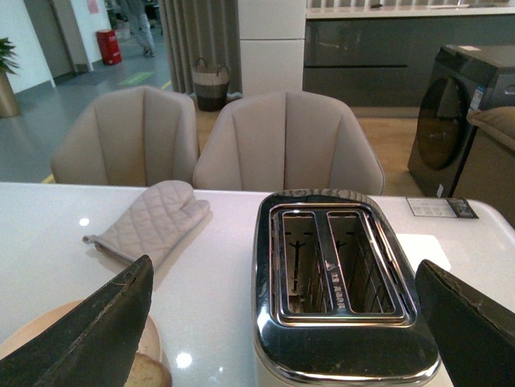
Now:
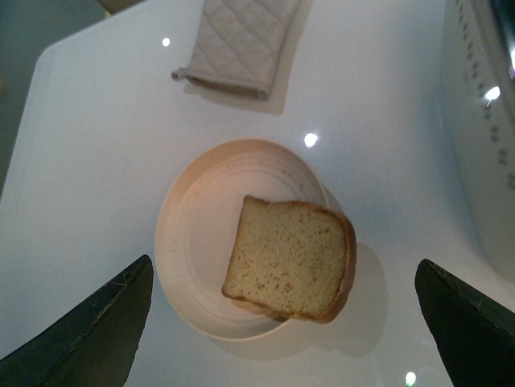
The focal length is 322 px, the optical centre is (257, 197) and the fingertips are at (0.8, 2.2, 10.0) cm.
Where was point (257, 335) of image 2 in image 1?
out of view
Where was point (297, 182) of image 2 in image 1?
[144, 343]
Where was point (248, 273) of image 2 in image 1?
out of view
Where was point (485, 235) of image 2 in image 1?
out of view
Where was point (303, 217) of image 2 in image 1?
[137, 366]
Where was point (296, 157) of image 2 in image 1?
[151, 321]
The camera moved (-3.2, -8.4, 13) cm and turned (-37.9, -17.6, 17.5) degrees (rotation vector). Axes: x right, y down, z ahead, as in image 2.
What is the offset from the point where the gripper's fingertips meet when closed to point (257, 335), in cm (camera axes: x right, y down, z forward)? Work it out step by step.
Same point in image 1: out of view, so can't triangulate
Depth: about 31.5 cm
Right of the camera = (x - centre x) * depth / focal length = (257 - 257) * 31.5 / 322 = 0.0 cm
Down from the camera = (y - centre y) * depth / focal length = (335 - 197) * 31.5 / 322 = 13.5 cm
Offset = (right, down, depth) - fingertips = (0.0, 13.5, 31.5) - (0.8, 2.2, 10.0) = (-0.8, 11.3, 21.5) cm
Between the fingers? no
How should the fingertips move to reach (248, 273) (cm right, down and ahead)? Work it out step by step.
Same point in image 1: out of view, so can't triangulate
Depth: about 33.1 cm
Right of the camera = (x - centre x) * depth / focal length = (248 - 257) * 33.1 / 322 = -0.9 cm
Down from the camera = (y - centre y) * depth / focal length = (273 - 197) * 33.1 / 322 = 7.8 cm
Offset = (right, down, depth) - fingertips = (-0.9, 7.8, 33.1) - (0.8, 2.2, 10.0) = (-1.7, 5.6, 23.1) cm
Between the fingers? no
